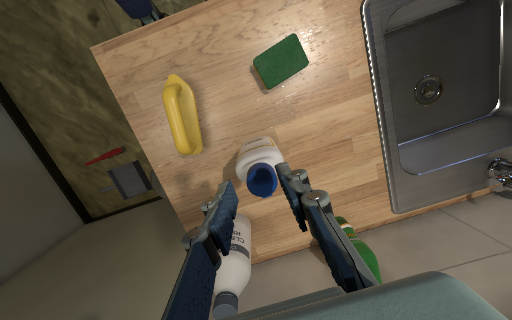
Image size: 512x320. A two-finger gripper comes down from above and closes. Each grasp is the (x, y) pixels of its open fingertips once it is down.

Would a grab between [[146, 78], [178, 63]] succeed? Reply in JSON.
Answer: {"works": false, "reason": "misses"}

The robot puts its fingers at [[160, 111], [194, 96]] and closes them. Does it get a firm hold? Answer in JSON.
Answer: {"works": true}

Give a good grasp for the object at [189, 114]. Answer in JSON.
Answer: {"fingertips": [[162, 125], [199, 114]]}

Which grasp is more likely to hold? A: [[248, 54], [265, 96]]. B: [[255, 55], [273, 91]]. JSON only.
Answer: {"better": "B", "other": "off_balance"}

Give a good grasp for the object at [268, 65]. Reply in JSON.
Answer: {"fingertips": [[268, 43], [289, 84]]}

